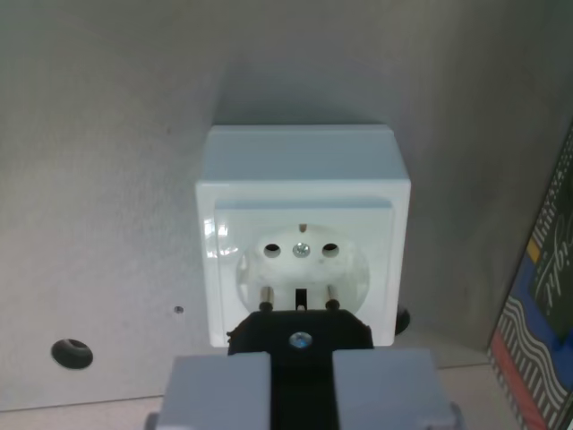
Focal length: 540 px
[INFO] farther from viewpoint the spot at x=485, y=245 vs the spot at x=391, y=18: the spot at x=485, y=245
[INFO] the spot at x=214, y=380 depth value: 10.1 centimeters
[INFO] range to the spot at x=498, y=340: 22.6 centimeters
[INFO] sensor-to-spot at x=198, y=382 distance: 10.0 centimeters
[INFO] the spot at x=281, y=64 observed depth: 17.9 centimeters
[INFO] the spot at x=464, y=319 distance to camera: 23.1 centimeters
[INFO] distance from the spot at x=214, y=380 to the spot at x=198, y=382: 0.3 centimeters
